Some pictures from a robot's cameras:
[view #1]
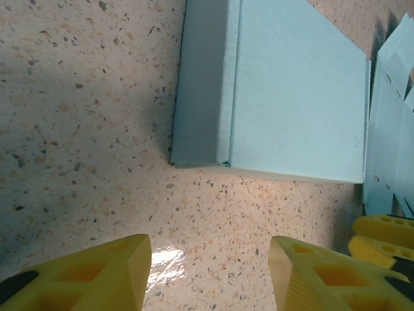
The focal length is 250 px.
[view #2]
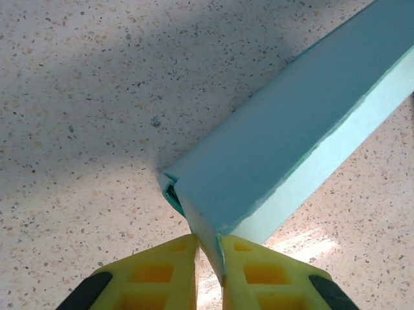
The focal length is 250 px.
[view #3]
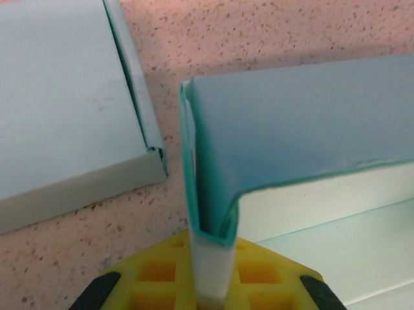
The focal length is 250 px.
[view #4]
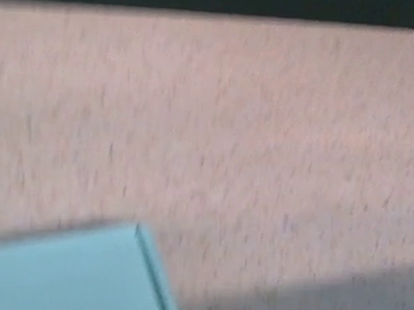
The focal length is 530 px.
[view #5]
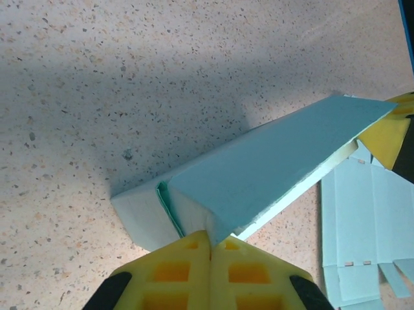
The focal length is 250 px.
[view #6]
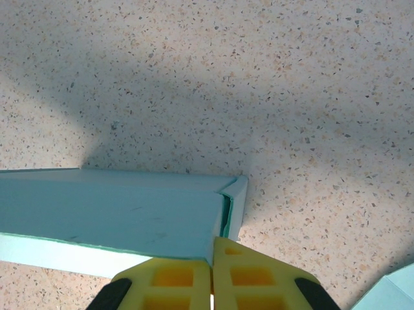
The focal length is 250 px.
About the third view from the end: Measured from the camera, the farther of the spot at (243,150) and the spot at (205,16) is the spot at (205,16).
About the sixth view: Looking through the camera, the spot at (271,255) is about 19.4 cm away.
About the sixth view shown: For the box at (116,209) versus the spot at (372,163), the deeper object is the spot at (372,163).
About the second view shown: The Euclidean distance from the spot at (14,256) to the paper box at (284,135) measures 20.8 cm.
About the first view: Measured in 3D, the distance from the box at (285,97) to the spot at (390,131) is 31.4 cm.
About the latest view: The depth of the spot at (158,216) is 9.9 cm.
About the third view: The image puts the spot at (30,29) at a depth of 12.2 cm.
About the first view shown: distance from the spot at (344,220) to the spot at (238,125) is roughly 22.2 cm
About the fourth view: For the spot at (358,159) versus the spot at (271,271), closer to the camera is the spot at (271,271).
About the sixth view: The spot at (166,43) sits 22.5 cm from the camera.
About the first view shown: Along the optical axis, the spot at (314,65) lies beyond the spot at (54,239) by 4.7 cm.
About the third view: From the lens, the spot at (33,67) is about 11.5 cm away.
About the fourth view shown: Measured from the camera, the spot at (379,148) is 46.7 cm away.
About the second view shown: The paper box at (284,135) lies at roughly 9.1 cm from the camera.
